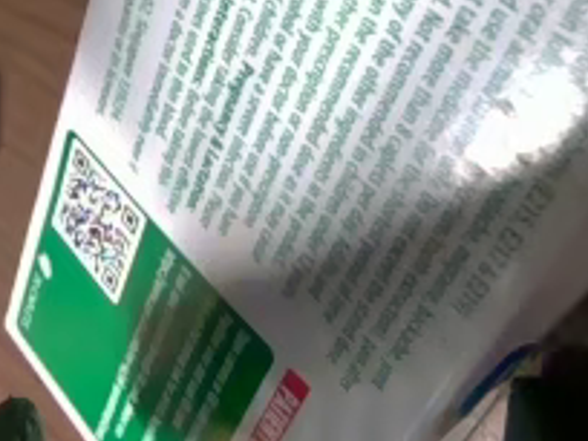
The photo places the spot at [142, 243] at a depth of 4.0 inches.
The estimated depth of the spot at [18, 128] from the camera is 6.1 inches.
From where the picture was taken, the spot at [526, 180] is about 2.8 inches away.
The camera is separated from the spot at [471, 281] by 3.0 inches.
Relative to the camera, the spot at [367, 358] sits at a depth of 3.3 inches.
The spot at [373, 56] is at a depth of 3.0 inches.
